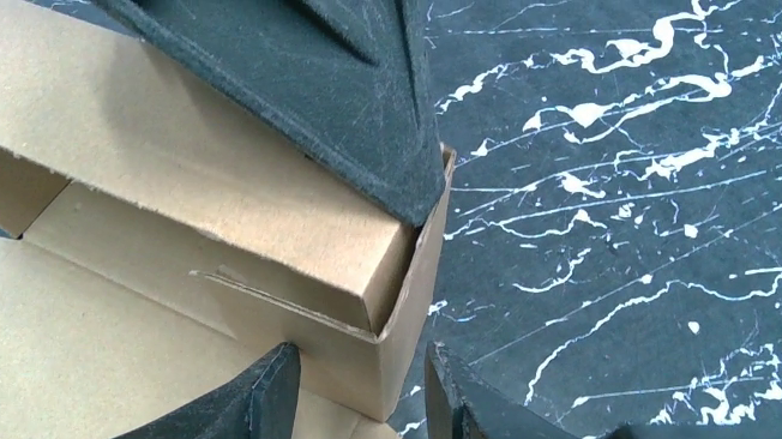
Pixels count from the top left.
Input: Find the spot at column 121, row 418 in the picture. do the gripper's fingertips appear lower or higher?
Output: Higher.
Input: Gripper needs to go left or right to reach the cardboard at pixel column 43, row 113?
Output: Left.
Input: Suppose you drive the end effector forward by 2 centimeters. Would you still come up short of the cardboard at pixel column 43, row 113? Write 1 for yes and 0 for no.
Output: 1
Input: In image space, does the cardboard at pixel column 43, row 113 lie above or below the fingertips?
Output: Above.
